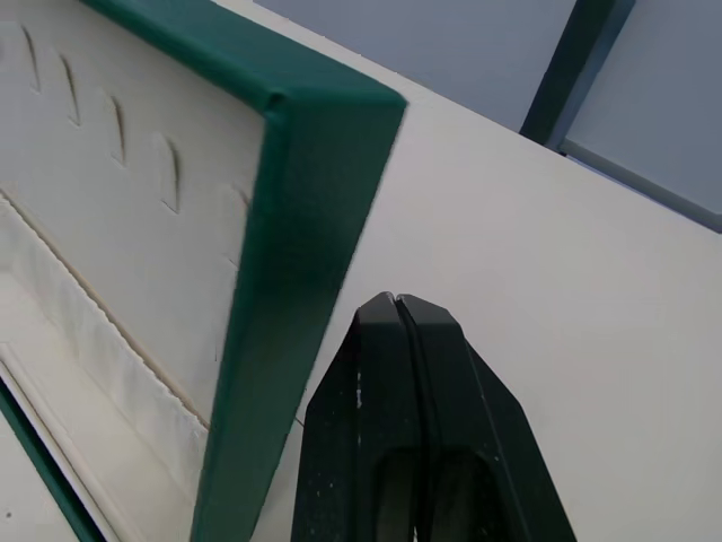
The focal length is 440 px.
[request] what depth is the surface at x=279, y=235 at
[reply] It's 0.064 meters away.
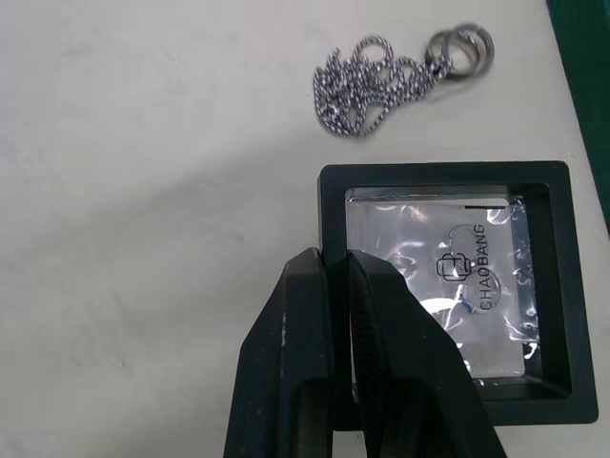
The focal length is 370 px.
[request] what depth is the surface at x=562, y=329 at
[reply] It's 0.090 meters away.
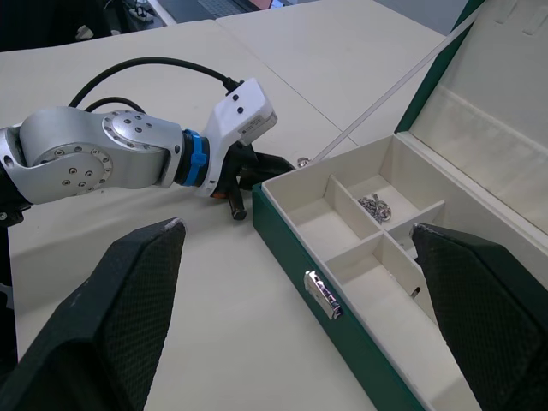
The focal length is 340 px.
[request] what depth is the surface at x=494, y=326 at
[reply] It's 0.066 meters away.
